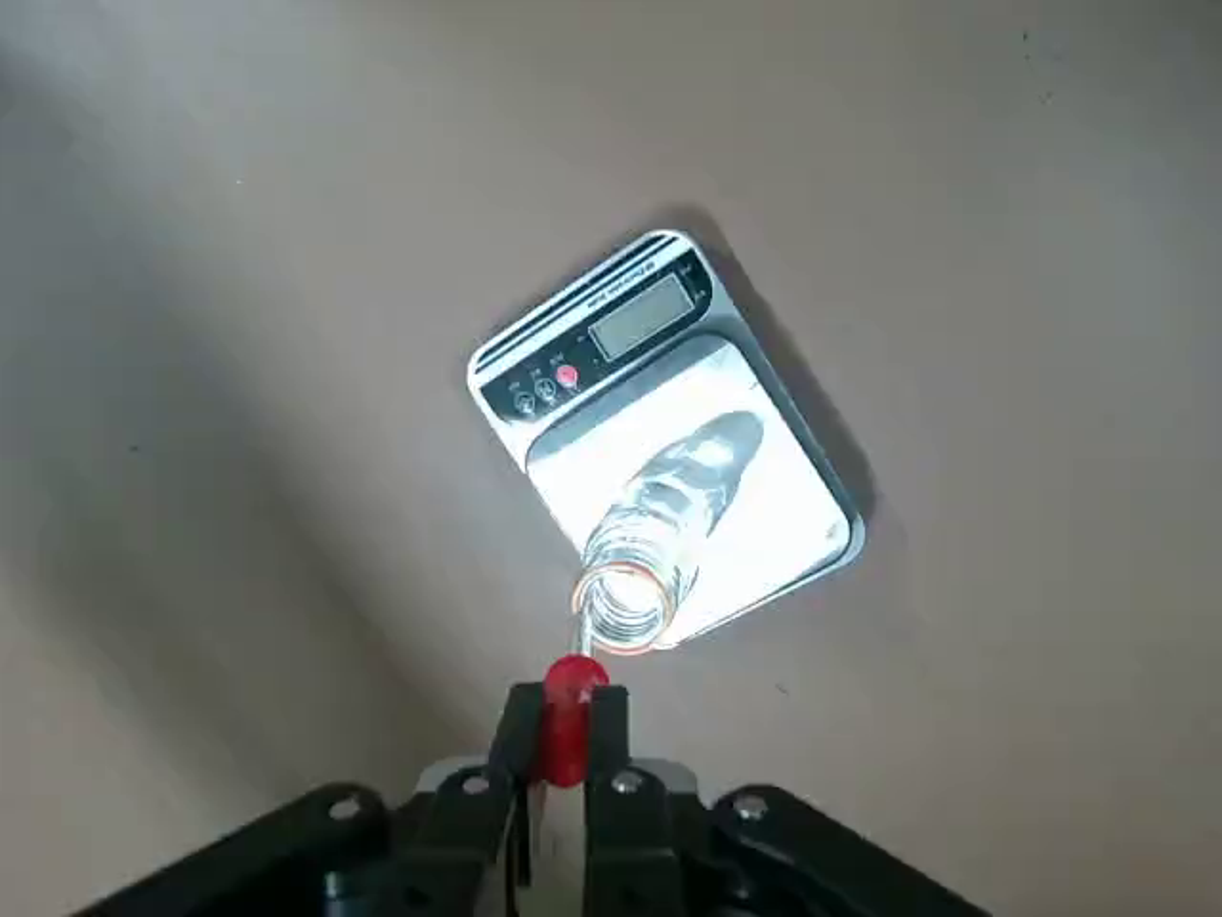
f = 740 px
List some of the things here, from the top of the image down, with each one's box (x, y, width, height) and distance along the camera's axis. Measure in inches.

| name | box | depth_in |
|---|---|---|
| silver digital scale | [468, 229, 397, 421] | 15.2 |
| clear glass vial | [573, 411, 191, 244] | 12.2 |

